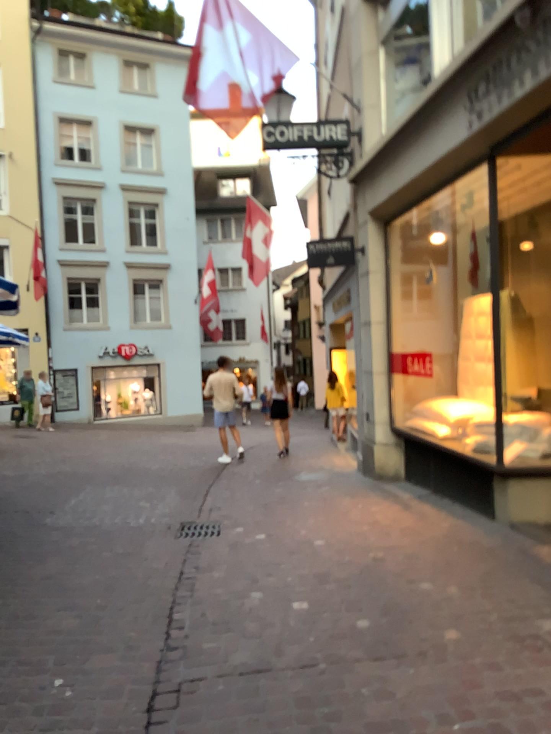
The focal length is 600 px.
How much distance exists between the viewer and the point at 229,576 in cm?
385

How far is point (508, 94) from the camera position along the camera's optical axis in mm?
3844

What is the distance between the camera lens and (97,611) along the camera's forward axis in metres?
3.39

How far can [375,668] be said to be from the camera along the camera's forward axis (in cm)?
263

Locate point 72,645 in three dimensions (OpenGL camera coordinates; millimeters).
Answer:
(-1004, -1420, -2992)

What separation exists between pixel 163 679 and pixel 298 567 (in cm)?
141

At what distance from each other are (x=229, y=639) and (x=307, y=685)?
0.59m

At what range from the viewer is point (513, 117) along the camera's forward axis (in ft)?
12.7

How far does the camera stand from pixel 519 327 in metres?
4.61

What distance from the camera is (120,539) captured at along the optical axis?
4652 mm

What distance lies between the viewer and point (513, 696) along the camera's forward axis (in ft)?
7.68

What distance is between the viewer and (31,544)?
14.8 ft

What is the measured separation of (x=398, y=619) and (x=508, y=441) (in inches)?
80.0

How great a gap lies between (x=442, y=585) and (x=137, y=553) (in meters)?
2.13

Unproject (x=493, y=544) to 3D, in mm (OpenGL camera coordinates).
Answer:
(1476, -1252, -4062)

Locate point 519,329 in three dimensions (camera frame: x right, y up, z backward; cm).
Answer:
(187, 22, -461)
